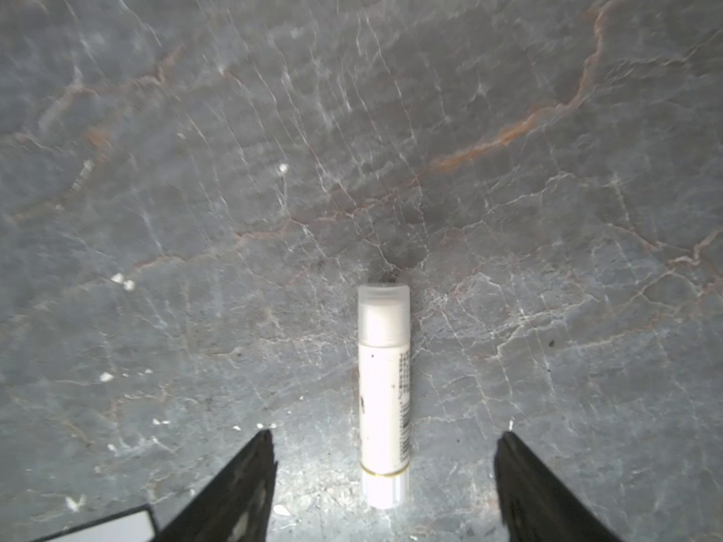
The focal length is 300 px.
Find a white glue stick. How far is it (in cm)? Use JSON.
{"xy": [383, 300], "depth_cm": 13.8}
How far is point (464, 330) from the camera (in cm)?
16.0
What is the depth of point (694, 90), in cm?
14.8
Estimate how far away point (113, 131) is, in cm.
16.7
